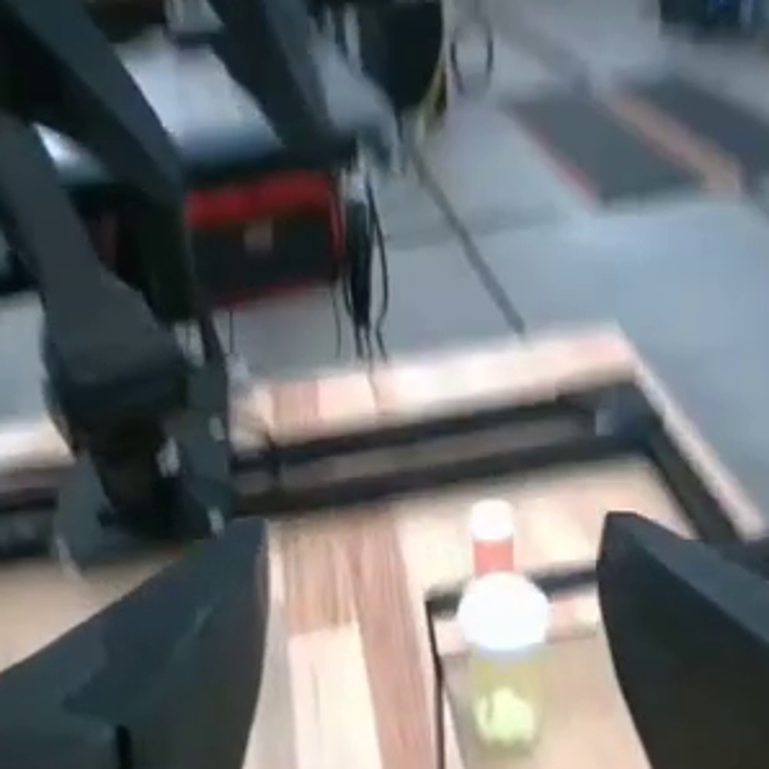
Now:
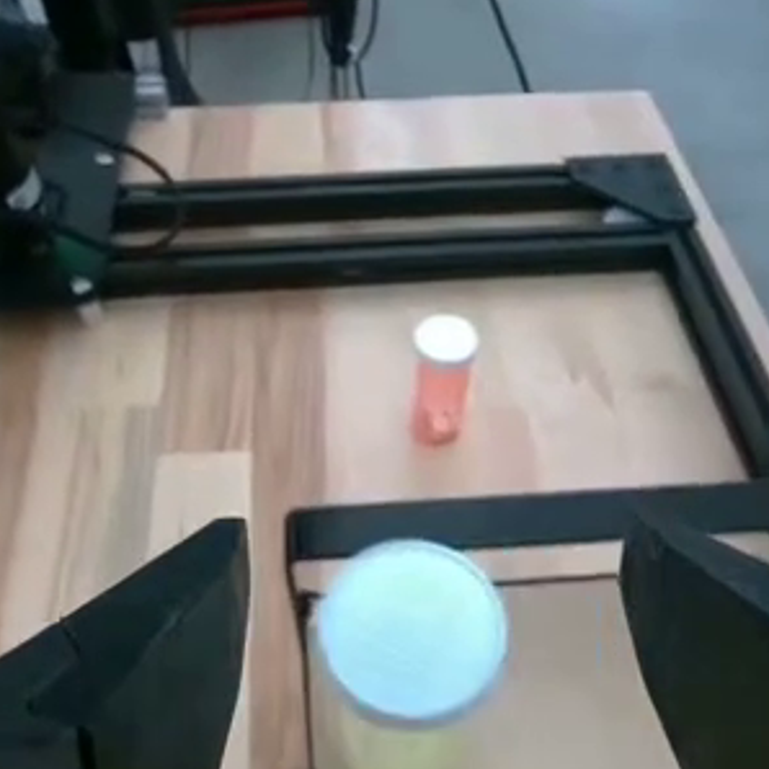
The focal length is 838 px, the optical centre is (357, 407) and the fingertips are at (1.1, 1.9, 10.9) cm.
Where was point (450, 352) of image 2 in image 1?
[494, 530]
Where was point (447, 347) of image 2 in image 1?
[491, 527]
